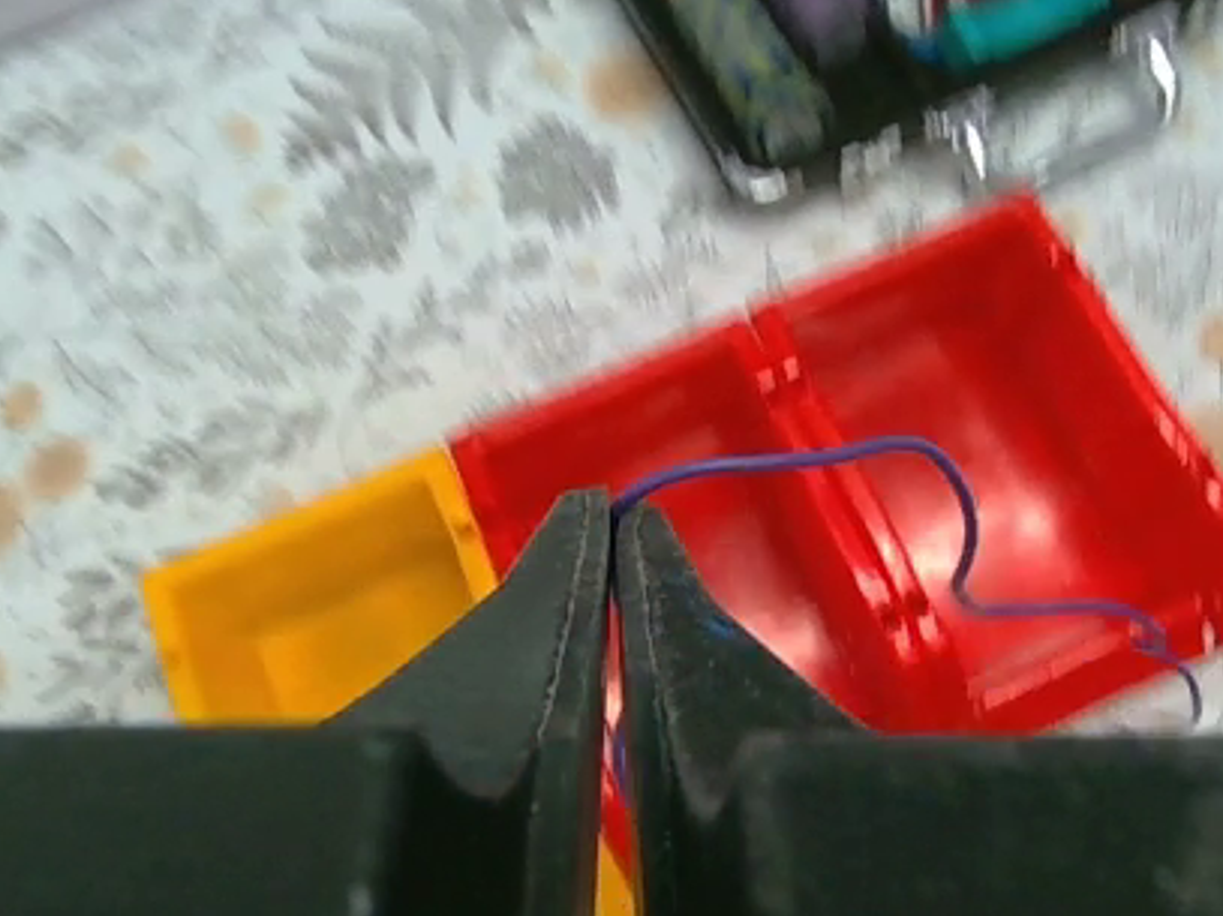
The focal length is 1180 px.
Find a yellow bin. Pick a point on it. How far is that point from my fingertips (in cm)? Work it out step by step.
Where the fingertips would meet: pixel (614, 529), depth ≈ 14.9 cm
Yellow bin: pixel (298, 614), depth ≈ 48.4 cm
Ahead = object depth − fingertip depth = 48.4 − 14.9 = 33.5 cm
Right of the fingertips ≈ -13.3 cm
Down from the fingertips ≈ 7.6 cm
Straight-line distance = √(ahead² + right² + down²) = √(33.5² + (-13.3)² + 7.6²) = 36.8 cm
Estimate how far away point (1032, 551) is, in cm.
47.5
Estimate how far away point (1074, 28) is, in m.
0.524
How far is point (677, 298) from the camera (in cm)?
52.9
